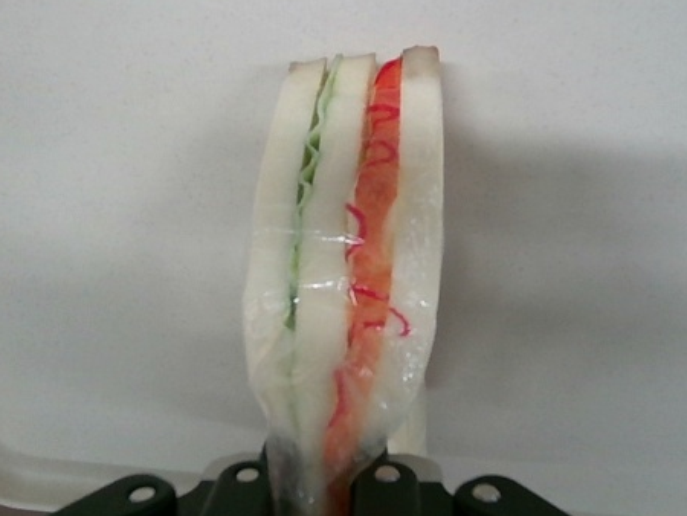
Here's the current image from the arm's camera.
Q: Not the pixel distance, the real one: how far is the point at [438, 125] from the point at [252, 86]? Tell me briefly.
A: The estimated distance from the point at [252, 86] to the point at [438, 125] is 7.6 cm.
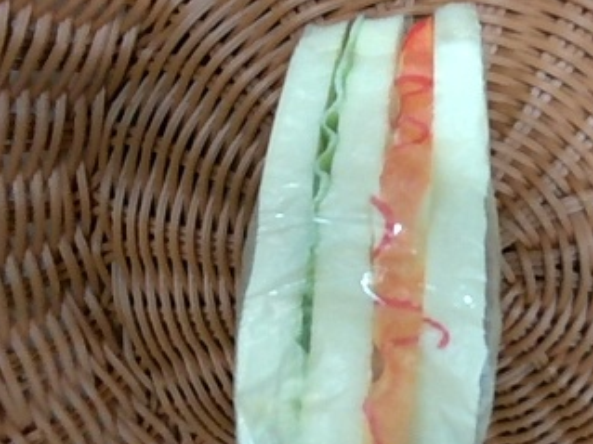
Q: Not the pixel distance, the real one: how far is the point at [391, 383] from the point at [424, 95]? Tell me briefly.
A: The estimated distance from the point at [424, 95] to the point at [391, 383] is 6.7 cm.
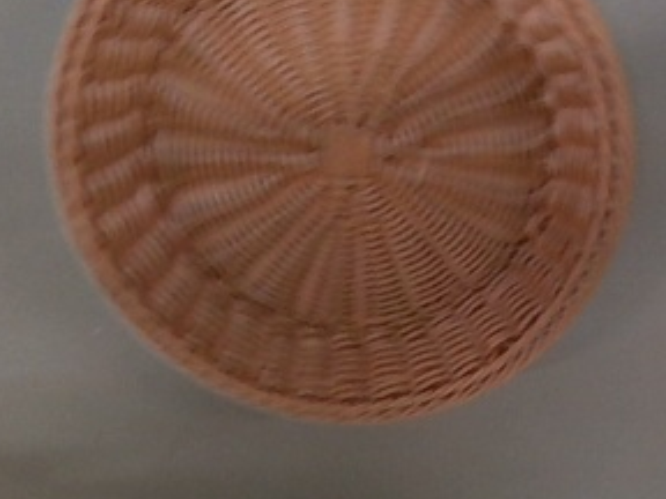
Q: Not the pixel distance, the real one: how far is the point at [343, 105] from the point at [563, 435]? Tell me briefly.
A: The estimated distance from the point at [563, 435] to the point at [343, 105] is 25.3 cm.
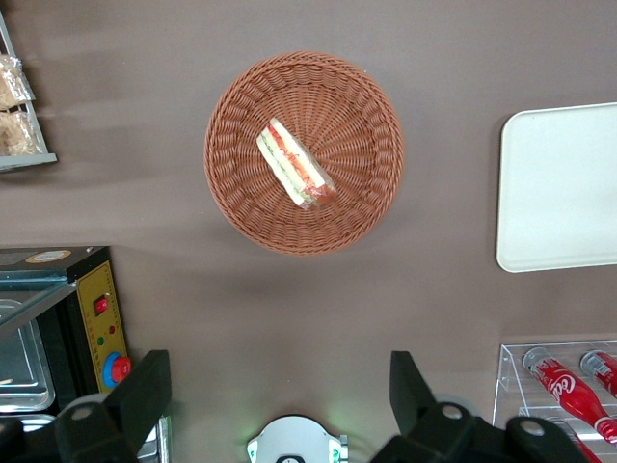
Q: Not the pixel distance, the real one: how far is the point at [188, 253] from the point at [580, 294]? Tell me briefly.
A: The estimated distance from the point at [580, 294] to the point at [188, 253] is 69.4 cm.
